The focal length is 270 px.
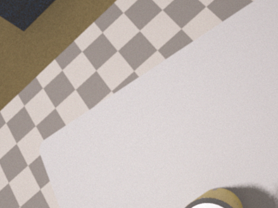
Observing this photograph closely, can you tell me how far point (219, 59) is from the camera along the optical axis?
14.33 inches

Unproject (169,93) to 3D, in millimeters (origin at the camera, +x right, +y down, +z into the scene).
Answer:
(43, -14, 377)

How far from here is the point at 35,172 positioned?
0.425 meters

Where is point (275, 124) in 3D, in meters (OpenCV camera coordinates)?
(0.167, 0.025, 0.321)

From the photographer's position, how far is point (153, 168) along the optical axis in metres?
0.360

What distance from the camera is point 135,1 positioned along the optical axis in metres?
0.434

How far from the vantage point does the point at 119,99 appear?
40.2 cm

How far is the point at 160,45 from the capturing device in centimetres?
40.0

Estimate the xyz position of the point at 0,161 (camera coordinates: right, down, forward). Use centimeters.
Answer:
(-23.7, 9.9, 45.5)

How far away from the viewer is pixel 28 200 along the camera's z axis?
417 mm

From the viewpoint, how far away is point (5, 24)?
1842mm

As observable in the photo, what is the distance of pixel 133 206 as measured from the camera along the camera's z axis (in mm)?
357

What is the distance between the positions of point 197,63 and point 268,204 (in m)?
0.200
